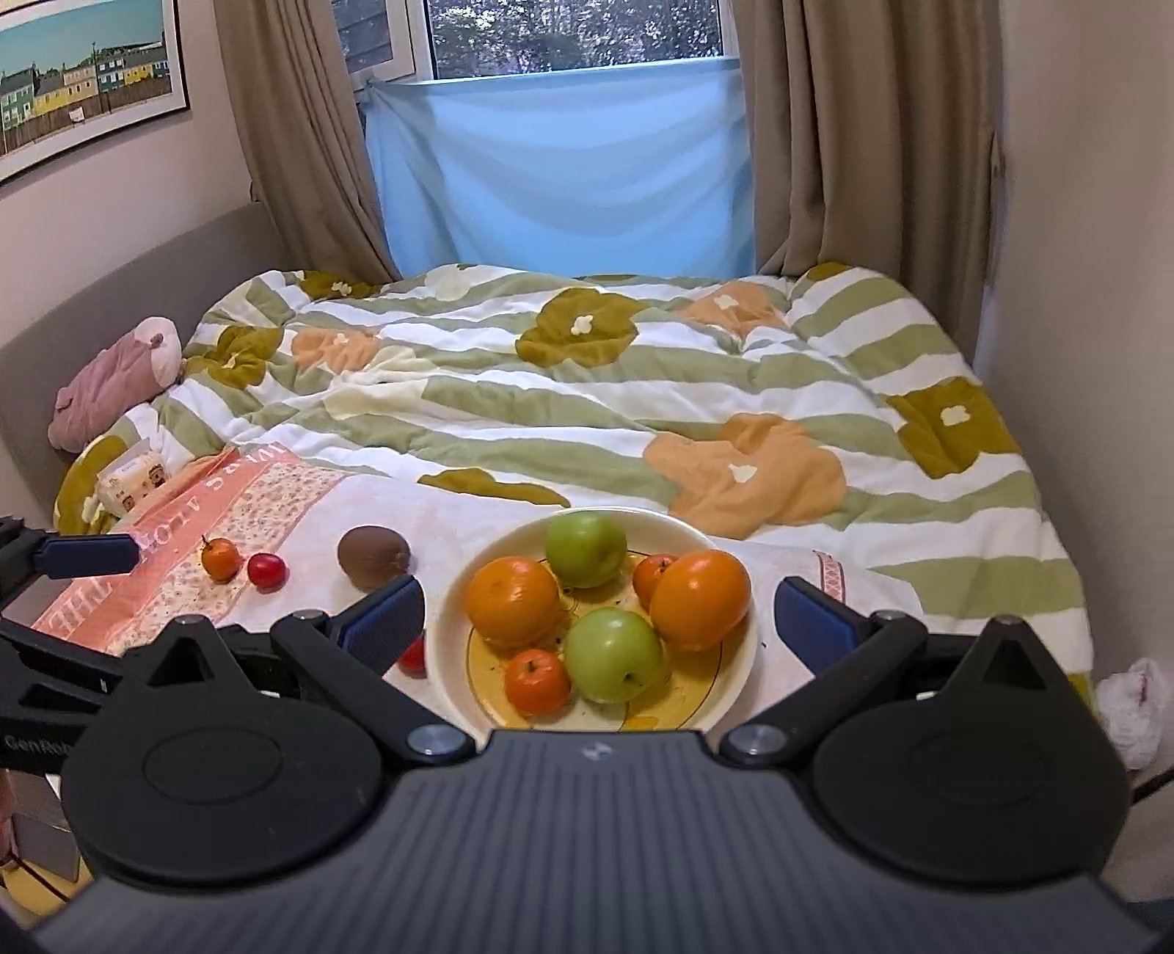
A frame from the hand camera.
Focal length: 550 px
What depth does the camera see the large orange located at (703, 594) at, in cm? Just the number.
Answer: 28.5
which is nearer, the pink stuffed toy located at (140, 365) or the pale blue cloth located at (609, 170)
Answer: pink stuffed toy
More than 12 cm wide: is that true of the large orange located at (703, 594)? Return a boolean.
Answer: false
